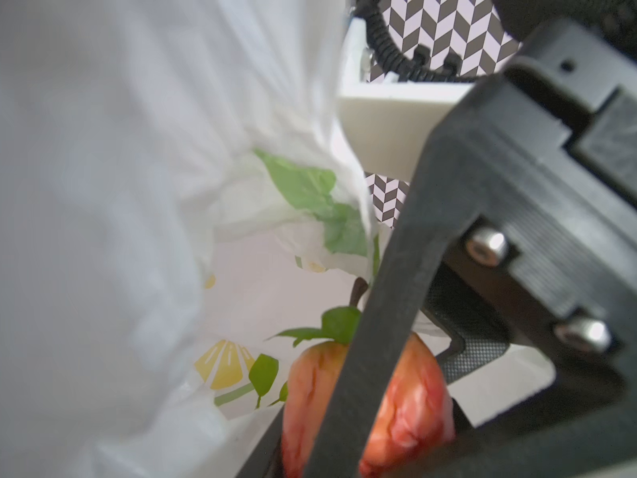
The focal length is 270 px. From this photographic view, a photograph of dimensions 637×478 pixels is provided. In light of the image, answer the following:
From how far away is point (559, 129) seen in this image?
4.4 cm

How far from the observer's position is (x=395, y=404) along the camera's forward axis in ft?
0.231

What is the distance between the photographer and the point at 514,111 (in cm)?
4.5

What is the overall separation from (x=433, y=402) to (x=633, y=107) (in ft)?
0.255

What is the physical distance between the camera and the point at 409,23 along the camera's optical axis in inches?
16.81

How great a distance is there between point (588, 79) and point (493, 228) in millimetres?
30

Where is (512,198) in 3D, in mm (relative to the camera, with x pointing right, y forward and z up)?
(34, 42, 7)

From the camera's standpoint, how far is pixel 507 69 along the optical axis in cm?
4.9

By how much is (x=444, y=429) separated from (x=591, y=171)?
71 mm

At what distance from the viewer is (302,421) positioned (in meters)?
0.075

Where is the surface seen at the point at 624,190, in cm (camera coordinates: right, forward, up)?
(5.3, 4.0, 0.8)

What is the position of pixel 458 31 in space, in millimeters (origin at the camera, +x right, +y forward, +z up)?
(220, 407, 302)

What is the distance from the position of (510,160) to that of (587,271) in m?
0.022

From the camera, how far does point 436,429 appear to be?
7.0 centimetres

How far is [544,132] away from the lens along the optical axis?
0.043 m

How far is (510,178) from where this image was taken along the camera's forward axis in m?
0.042

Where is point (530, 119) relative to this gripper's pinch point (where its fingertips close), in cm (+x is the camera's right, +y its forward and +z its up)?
(2.5, -4.5, 7.8)

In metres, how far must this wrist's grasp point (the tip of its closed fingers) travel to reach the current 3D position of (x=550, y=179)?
0.087
